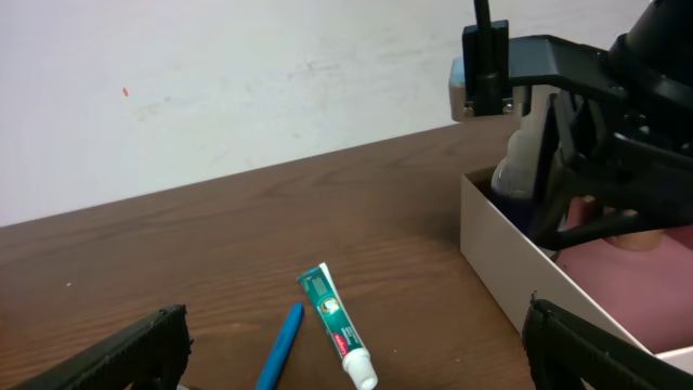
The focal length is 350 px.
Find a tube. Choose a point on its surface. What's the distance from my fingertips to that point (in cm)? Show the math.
Where the fingertips would meet: pixel (345, 320), depth ~ 9.5 cm
Tube: pixel (316, 282), depth ~ 33.3 cm
Ahead = object depth - fingertip depth = 33.3 - 9.5 = 23.8 cm
Right of the fingertips ~ -3.0 cm
Down from the fingertips ~ 4.8 cm
Total distance = sqrt(ahead**2 + right**2 + down**2) = sqrt(23.8**2 + (-3.0)**2 + 4.8**2) = 24.5 cm
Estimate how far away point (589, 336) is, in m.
0.072
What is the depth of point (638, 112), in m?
0.157
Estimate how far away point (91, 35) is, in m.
0.475
